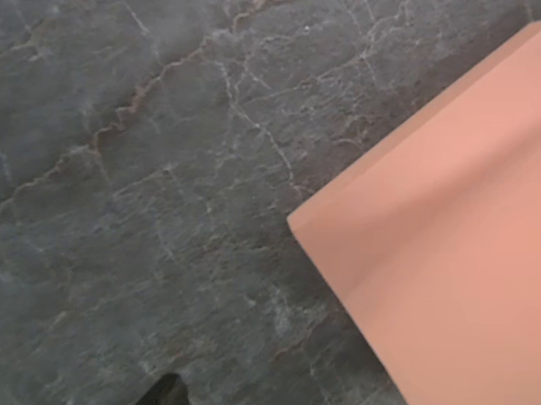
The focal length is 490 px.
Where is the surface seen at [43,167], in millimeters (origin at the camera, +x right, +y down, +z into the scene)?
(-45, -8, 109)

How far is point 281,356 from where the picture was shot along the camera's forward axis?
12.0cm

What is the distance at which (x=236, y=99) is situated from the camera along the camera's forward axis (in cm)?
10.9

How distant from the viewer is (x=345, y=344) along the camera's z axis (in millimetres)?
121

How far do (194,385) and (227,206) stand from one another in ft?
0.12

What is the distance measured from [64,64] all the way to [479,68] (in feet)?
0.30

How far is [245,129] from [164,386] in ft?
0.16

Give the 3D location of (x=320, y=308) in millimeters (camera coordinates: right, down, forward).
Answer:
(13, 23, 119)

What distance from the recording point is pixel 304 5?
10.6cm

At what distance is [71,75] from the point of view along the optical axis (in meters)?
0.11

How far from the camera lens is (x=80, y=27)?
104mm

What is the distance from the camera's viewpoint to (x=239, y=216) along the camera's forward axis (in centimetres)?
11.4

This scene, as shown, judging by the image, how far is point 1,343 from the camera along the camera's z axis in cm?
11.4

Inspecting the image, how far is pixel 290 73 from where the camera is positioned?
0.357ft

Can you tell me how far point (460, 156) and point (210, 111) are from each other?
0.185ft

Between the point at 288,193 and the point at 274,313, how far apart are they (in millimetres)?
26

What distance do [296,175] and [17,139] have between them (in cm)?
5.7

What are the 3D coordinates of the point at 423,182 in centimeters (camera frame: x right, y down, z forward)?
(3.4, -0.4, 10.6)
